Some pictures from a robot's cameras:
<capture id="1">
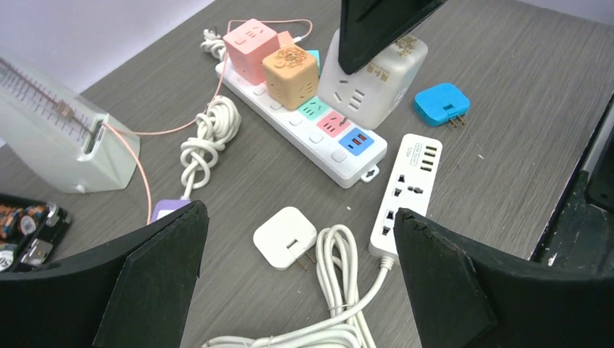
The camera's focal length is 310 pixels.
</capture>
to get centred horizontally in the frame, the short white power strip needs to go left.
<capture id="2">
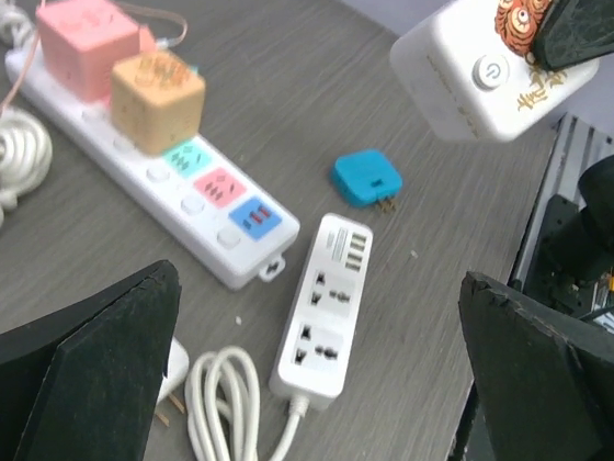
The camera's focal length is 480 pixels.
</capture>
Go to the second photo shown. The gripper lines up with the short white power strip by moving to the left.
